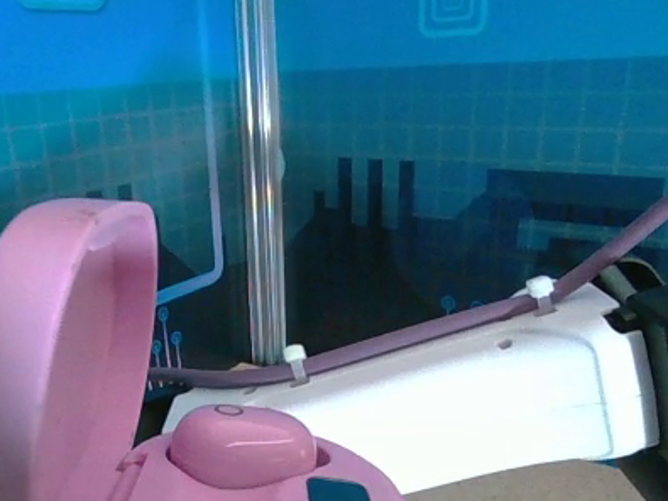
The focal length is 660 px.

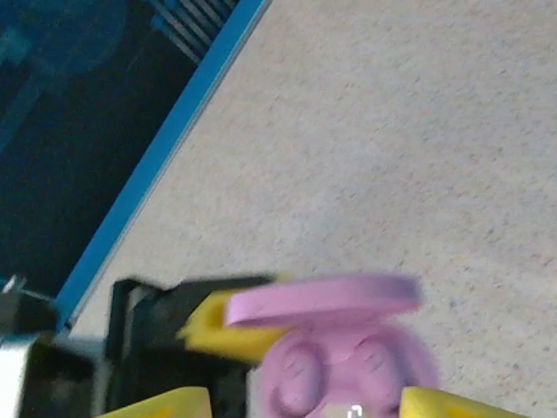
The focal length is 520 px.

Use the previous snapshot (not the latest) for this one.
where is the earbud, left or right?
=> Left
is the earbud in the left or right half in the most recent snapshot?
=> Right
